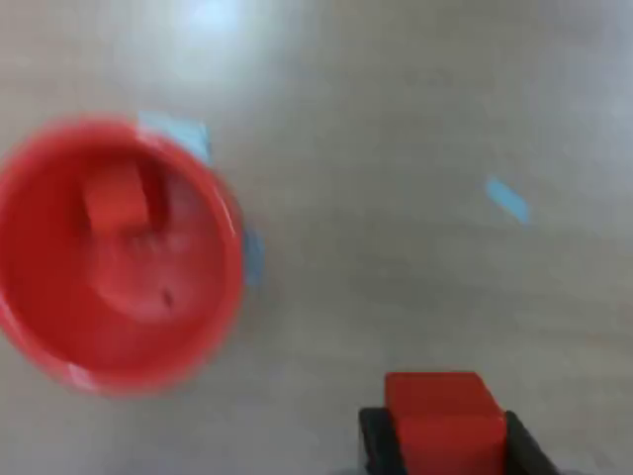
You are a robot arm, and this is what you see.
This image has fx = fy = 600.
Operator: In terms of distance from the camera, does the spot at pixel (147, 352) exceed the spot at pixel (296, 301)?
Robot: Nope
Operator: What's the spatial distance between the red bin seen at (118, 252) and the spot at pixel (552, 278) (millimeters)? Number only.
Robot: 209
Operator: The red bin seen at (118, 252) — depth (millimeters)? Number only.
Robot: 288
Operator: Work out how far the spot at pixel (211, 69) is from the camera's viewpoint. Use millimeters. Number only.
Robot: 283
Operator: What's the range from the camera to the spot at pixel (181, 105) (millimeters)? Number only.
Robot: 285
